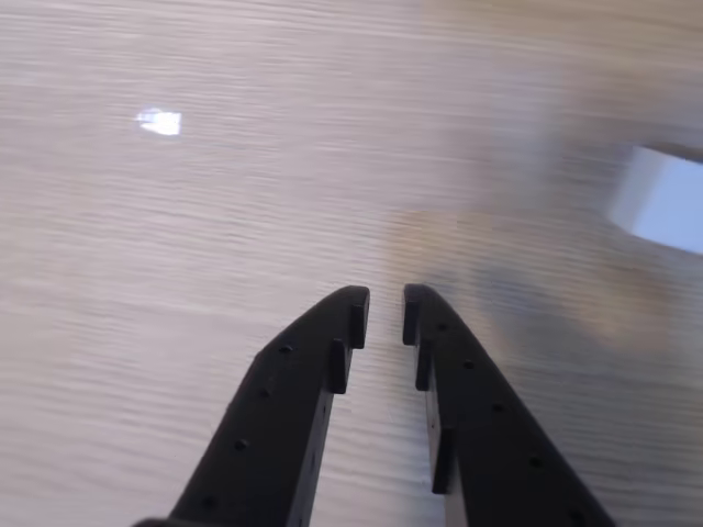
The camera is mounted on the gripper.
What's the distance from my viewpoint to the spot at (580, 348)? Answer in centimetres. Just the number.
16.9
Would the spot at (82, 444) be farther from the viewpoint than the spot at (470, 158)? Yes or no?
yes
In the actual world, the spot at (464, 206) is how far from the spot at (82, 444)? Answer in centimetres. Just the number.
19.3
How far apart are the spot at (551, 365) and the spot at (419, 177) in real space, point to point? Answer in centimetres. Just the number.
8.7
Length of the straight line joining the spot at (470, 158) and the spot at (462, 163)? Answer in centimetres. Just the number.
0.3
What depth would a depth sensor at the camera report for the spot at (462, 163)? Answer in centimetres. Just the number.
15.8
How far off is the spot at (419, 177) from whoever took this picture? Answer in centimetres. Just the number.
16.0
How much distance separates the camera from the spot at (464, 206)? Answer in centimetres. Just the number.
16.2
